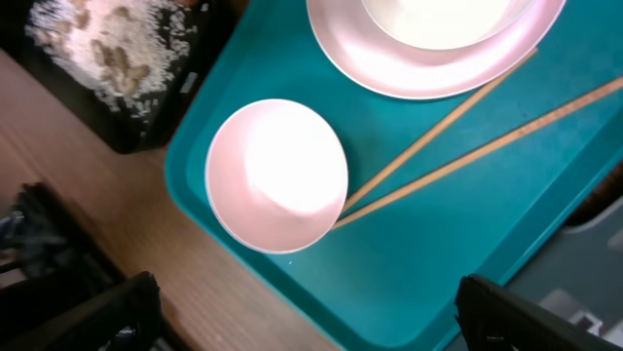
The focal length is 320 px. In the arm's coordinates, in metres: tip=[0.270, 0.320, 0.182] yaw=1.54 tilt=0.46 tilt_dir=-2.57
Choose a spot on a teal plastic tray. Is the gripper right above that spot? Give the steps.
Teal plastic tray: at (371, 282)
Going straight down, the gripper lands at: (367, 204)
Error right in the picture ≈ 0.004 m
Error up in the picture ≈ -0.068 m
Picture right, in the arm's axes = (cos(yaw), sin(yaw)) = (cos(1.54), sin(1.54)) = (0.031, 1.000)
Picture up, in the arm's axes = (-sin(yaw), cos(yaw)) = (-1.000, 0.031)
Move = error right * picture right + error up * picture up = 0.004 * (0.031, 1.000) + (-0.068) * (-1.000, 0.031) = (0.068, 0.002) m
Target = tip + move = (0.270, 0.320) + (0.068, 0.002) = (0.338, 0.322) m
Length of the move = sqrt(0.068^2 + 0.002^2) = 0.068 m
Lined up (within 0.02 m)? 0.068 >= 0.02, so no
